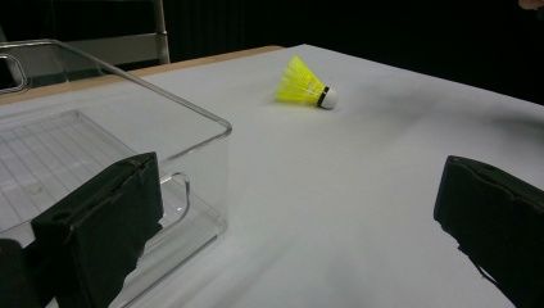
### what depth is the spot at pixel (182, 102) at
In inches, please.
7.0 in

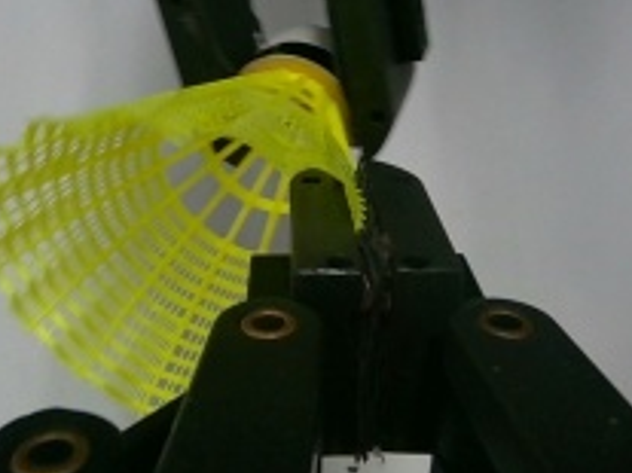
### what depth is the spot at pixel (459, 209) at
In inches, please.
9.2 in

